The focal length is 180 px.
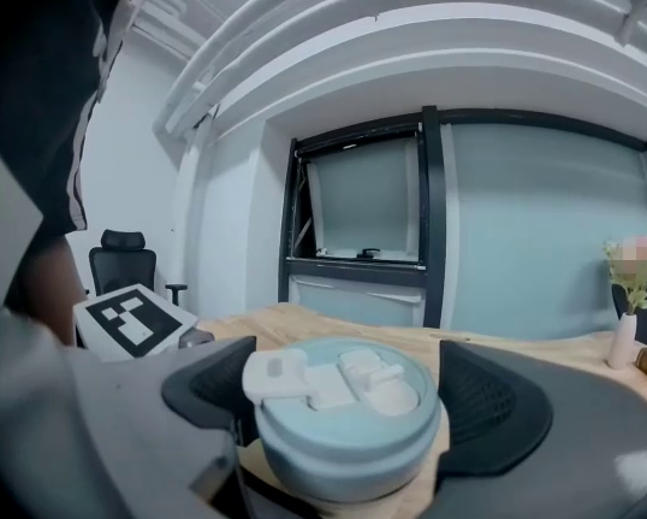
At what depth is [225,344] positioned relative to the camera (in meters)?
0.068

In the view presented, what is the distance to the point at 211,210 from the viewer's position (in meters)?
1.322

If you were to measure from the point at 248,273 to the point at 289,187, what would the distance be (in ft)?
2.128

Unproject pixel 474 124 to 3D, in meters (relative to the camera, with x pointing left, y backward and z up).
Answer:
(-0.832, -0.664, 0.764)

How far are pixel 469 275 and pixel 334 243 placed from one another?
0.932 m

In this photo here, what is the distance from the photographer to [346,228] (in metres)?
1.295

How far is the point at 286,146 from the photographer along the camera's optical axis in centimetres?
117.5

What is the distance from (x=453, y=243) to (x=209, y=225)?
1.654 metres

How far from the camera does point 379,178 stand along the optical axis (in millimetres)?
1079

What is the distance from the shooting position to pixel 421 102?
0.698 meters

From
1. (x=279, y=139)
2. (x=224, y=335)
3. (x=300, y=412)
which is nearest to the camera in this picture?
(x=300, y=412)

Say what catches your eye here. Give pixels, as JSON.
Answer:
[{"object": "lid", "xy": [340, 389]}]

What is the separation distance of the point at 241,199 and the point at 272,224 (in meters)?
0.254

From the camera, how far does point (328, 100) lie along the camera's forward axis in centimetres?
79.9

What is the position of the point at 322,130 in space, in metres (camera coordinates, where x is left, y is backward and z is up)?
(0.020, -1.084, 0.882)

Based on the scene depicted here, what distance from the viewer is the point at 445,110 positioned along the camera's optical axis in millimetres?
690

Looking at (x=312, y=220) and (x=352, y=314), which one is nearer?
(x=352, y=314)

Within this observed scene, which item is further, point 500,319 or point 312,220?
point 312,220
